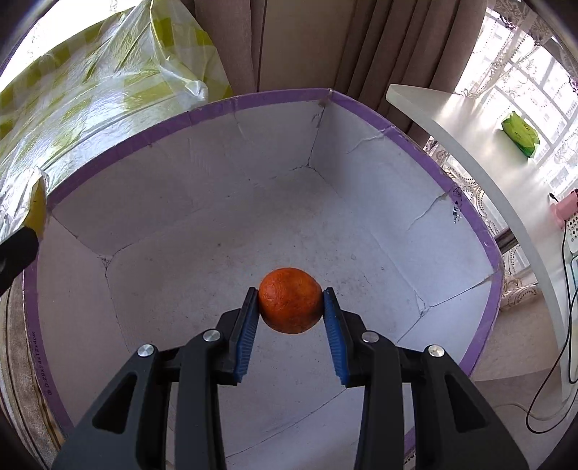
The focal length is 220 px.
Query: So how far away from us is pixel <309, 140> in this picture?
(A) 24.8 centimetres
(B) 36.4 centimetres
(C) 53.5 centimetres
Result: A
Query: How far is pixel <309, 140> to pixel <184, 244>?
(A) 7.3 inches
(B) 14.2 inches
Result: A
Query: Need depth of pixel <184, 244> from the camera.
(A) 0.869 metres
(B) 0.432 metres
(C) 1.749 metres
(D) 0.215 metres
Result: D
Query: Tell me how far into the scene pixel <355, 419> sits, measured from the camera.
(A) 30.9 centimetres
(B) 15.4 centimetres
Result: B
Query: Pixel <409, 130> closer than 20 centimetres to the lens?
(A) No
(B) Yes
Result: A
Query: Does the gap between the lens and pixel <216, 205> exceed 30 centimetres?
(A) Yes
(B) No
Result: B
